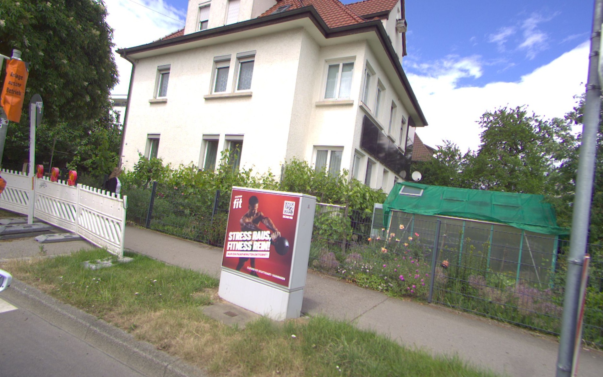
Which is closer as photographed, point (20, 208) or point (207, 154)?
point (20, 208)

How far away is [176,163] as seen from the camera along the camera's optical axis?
13277 mm

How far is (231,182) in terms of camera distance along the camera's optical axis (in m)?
8.26

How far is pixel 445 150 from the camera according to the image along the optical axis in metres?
22.1

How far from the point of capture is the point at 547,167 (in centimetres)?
1716

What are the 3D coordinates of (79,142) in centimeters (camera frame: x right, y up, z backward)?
(-1160, 271, -1611)

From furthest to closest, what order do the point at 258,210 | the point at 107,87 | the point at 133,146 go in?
the point at 133,146, the point at 107,87, the point at 258,210

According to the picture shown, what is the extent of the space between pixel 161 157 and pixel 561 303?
1421 centimetres

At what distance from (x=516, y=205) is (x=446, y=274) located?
12.1 feet

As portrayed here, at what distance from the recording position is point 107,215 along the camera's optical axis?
5.29 meters

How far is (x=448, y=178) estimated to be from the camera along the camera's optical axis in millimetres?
20724

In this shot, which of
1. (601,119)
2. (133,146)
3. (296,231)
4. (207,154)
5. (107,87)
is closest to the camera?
(601,119)

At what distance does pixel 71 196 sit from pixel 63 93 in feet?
9.86

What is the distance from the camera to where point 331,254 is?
283 inches

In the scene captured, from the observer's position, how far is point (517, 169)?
19153 mm

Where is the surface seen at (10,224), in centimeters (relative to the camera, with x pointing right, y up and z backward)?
(-637, -57, -676)

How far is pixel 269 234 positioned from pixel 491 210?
6.93m

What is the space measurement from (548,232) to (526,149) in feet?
47.3

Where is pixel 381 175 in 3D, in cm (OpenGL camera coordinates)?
(352, 93, -1395)

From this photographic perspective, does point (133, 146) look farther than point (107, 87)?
Yes

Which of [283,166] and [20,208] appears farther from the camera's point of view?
[283,166]

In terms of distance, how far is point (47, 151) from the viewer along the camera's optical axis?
601 inches

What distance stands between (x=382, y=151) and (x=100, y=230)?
427 inches
